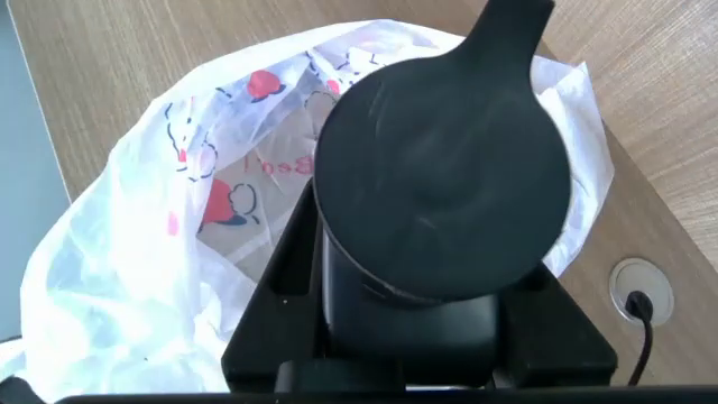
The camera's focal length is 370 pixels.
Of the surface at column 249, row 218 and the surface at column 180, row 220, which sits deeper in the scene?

surface at column 249, row 218

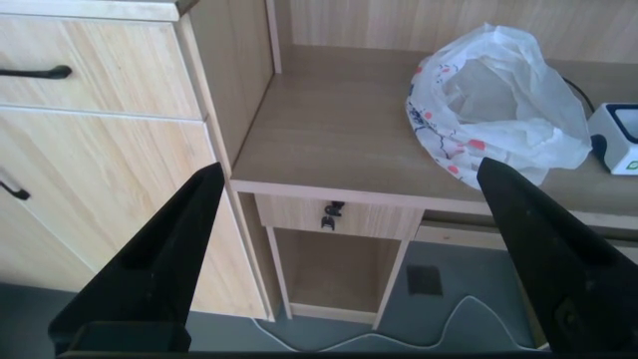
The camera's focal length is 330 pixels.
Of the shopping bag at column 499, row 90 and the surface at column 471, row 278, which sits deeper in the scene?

surface at column 471, row 278

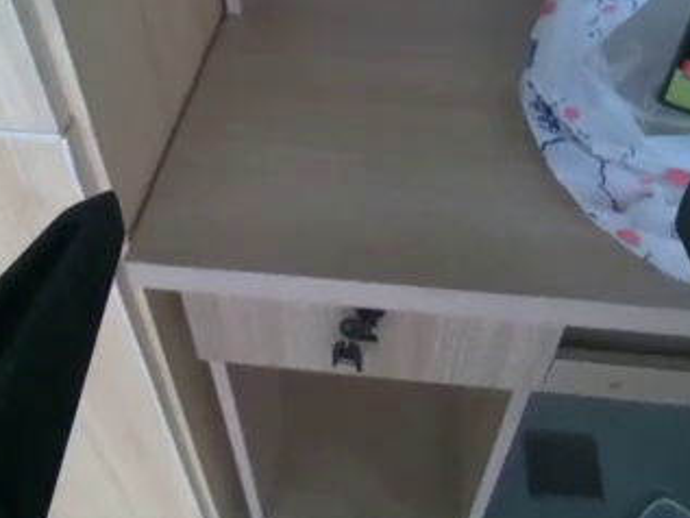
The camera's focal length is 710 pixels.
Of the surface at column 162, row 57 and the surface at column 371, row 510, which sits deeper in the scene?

surface at column 371, row 510

